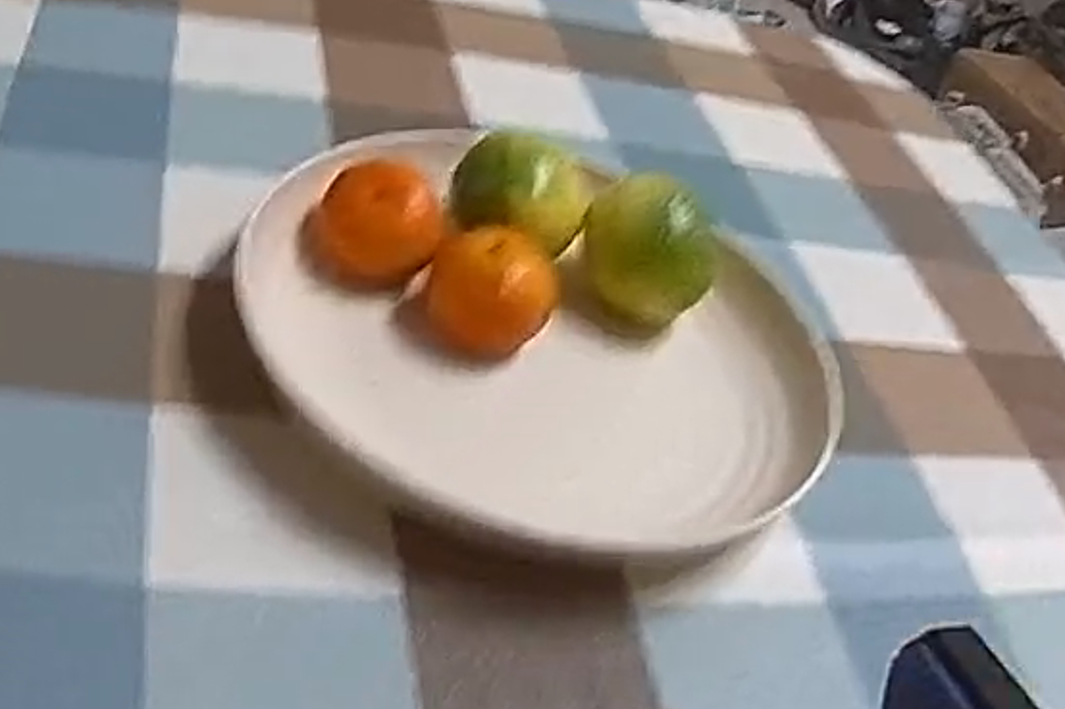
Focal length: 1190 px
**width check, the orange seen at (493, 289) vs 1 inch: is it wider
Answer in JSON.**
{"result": true}

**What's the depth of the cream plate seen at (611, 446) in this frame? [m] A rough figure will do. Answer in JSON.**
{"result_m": 0.37}

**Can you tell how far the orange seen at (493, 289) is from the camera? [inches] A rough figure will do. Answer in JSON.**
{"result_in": 15}

